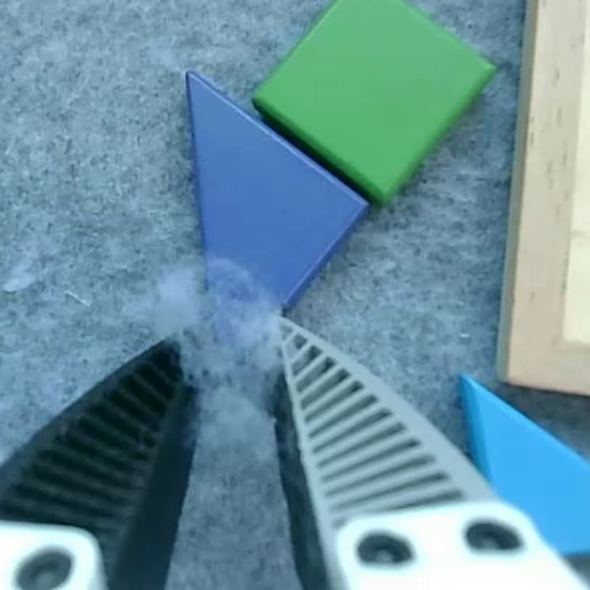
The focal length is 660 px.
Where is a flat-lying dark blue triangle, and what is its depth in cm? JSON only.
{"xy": [275, 211], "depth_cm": 12.8}
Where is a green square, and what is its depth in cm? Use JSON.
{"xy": [376, 82], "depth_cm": 12.9}
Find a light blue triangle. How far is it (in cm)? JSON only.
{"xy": [583, 510], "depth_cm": 11.6}
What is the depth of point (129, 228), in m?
0.141
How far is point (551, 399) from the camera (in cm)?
12.8
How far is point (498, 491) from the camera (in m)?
0.118
